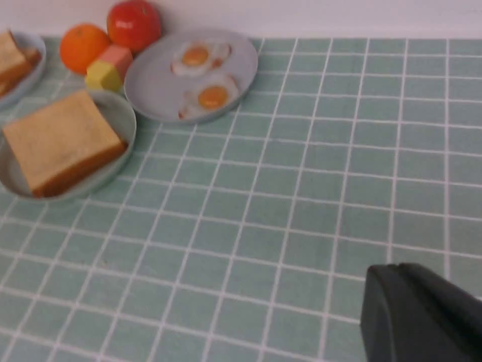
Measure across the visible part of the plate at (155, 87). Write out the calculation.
Actual span ≈ 18.6 cm
Edges: (124, 89), (257, 65)
Apparent span = √((257 - 124)² + (89 - 65)²) = 135 px
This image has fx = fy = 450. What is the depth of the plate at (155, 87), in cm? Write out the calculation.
Distance = focal length × actual span / apparent span = 450 × 18.6 / 135 = 62.0 cm
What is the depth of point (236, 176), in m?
0.519
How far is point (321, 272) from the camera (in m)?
0.427
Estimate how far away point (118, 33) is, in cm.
65.6
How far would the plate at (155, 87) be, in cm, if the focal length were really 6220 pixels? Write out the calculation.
Distance = focal length × actual span / apparent span = 6220 × 18.6 / 135 = 857.0 cm
